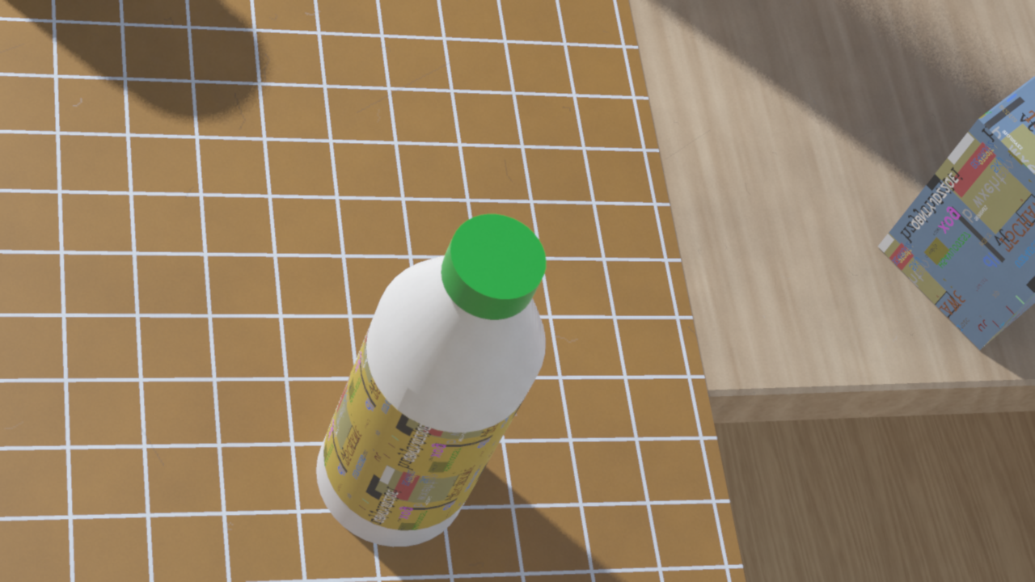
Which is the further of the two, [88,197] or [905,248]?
[905,248]

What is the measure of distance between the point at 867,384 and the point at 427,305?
0.260 m

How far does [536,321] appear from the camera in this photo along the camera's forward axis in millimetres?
641

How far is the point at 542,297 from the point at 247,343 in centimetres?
12.1

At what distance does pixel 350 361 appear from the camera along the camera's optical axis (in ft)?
2.497

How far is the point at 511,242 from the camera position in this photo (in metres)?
0.612

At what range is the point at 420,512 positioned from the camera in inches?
27.65

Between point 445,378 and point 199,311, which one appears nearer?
point 445,378

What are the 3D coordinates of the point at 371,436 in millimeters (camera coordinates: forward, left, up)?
(670, 49, -48)

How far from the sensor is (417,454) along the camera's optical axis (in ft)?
2.178

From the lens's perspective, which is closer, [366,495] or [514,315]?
[514,315]

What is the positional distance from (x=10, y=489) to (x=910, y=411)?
372 mm

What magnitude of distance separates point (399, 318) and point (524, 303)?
0.150ft

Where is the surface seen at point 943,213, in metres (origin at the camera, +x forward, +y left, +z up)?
(0.815, -0.172, 0.031)

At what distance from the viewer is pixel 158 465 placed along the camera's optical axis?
2.362 feet

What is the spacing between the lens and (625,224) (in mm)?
826

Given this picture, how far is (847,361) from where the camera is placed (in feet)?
2.694

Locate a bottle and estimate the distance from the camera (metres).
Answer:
(436, 385), 0.630 metres
